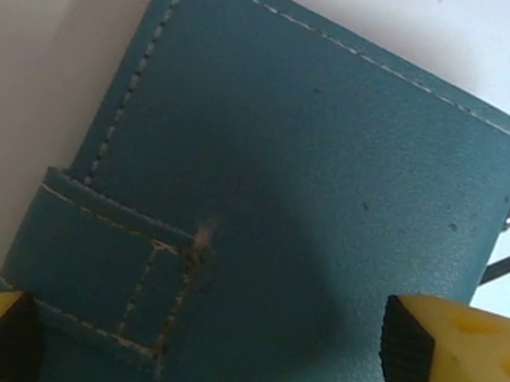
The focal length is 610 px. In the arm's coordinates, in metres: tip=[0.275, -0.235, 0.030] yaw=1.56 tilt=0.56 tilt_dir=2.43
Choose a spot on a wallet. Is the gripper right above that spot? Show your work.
Wallet: pixel (328, 175)
Where the gripper would land: (196, 310)
Offset right in the image ≈ 0.023 m
Offset up in the image ≈ 0.021 m
Image right, in the arm's axes = (cos(yaw), sin(yaw)) = (cos(1.56), sin(1.56)) = (0.011, 1.000)
Image up, in the arm's axes = (-sin(yaw), cos(yaw)) = (-1.000, 0.011)
Move = offset right × image right + offset up × image up = 0.023 × (0.011, 1.000) + 0.021 × (-1.000, 0.011) = (-0.021, 0.023) m
Goal = tip + move = (0.275, -0.235) + (-0.021, 0.023) = (0.254, -0.212) m
Distance to move = √((-0.021)² + 0.023²) = 0.031 m
Lined up (within 0.02 m)? 0.031 ≥ 0.02, so no
